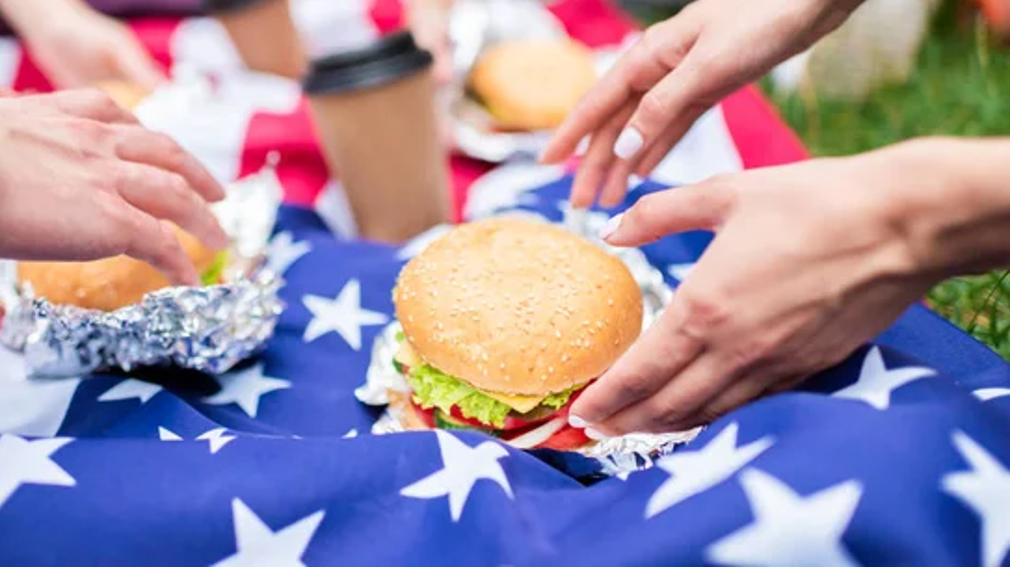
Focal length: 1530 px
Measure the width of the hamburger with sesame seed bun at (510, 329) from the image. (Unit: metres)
0.127
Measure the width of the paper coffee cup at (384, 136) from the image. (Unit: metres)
0.075
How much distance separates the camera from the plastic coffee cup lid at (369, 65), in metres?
0.955
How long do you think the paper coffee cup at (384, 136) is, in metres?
0.125
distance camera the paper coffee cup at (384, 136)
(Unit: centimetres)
97.4
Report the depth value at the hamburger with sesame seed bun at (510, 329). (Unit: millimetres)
764
